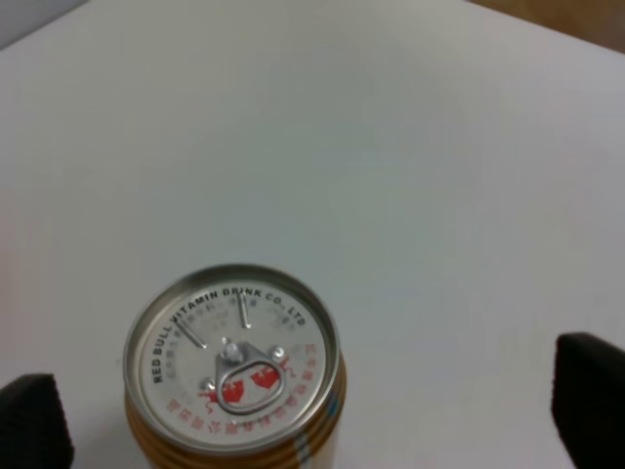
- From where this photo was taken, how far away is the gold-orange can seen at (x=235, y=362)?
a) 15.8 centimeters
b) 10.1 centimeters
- a
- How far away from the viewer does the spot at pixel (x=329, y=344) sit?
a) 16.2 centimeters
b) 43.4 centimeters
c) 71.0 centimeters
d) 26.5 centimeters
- a
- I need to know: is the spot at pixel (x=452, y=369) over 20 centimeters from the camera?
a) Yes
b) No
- a
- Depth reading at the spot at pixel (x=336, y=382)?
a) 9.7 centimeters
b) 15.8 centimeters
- b
